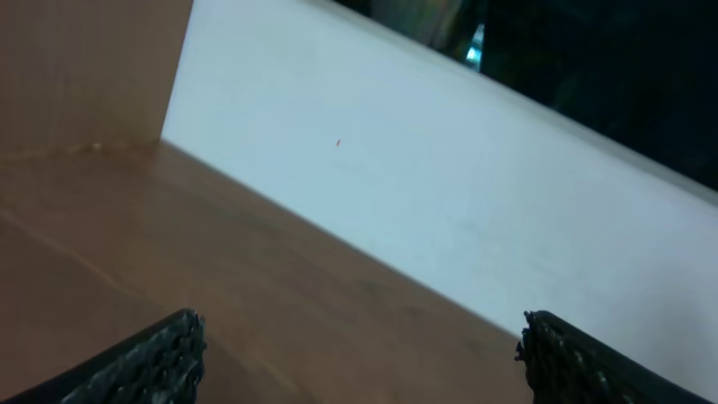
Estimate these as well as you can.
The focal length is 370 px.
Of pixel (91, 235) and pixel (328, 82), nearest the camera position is pixel (91, 235).
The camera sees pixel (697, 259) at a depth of fifty-nine centimetres.
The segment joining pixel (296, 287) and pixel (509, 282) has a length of thirty-nine centimetres.
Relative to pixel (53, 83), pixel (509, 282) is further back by sixteen centimetres.
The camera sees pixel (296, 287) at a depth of fifty-four centimetres.
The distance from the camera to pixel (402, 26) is sixty-one centimetres.
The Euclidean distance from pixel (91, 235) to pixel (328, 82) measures forty-three centimetres.
